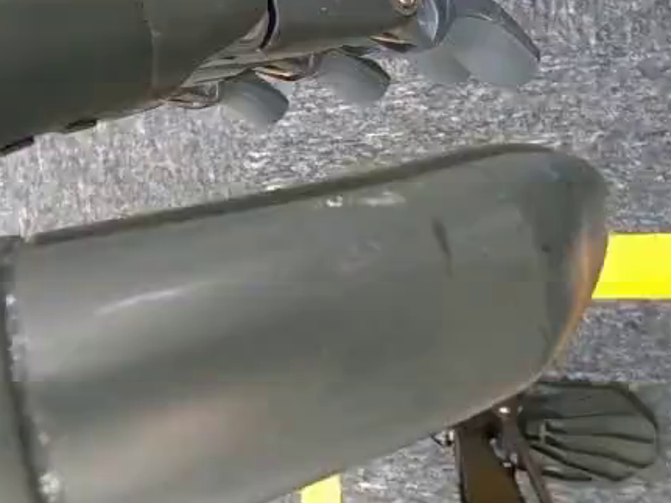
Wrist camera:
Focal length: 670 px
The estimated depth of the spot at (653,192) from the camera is 22.9 in.
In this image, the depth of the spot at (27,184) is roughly 40.7 in.
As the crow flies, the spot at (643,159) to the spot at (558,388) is 9.3 in.
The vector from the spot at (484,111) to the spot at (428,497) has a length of 17.7 in.
